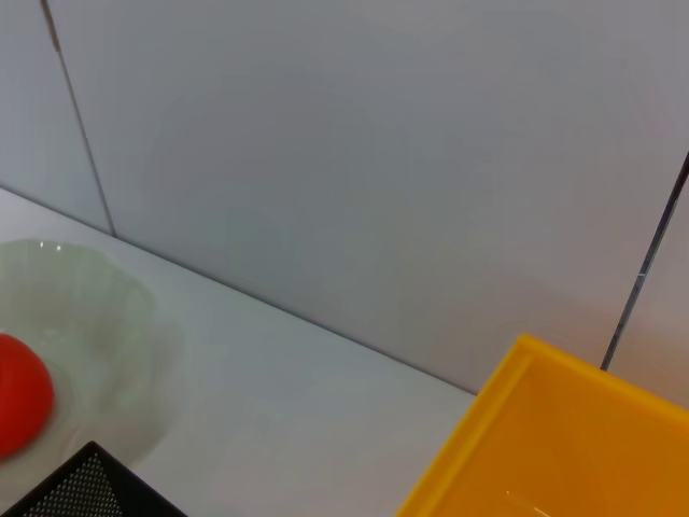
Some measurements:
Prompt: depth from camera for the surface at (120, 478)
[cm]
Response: roughly 28.1 centimetres

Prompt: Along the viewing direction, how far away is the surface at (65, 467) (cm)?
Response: roughly 27.4 centimetres

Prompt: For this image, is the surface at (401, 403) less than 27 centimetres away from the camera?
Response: no

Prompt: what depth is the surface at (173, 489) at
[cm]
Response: roughly 38.5 centimetres

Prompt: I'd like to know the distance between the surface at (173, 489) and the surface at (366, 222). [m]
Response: roughly 0.194 metres

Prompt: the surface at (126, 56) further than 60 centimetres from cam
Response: no

